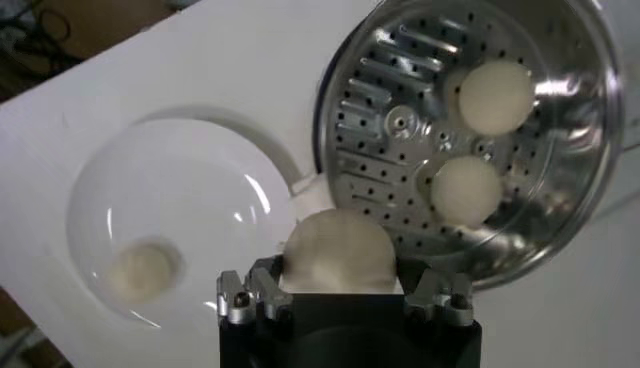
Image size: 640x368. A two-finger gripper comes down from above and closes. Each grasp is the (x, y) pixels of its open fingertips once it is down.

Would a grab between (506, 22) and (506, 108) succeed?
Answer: No

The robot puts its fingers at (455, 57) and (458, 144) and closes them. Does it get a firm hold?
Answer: No

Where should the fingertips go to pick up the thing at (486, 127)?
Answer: [[491, 54], [491, 141]]

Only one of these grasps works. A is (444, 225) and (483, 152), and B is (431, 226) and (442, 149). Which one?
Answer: A

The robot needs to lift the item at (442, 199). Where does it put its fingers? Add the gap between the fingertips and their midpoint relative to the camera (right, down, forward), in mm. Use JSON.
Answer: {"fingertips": [[462, 151], [463, 229]], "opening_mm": 88, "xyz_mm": [153, 6, 358]}

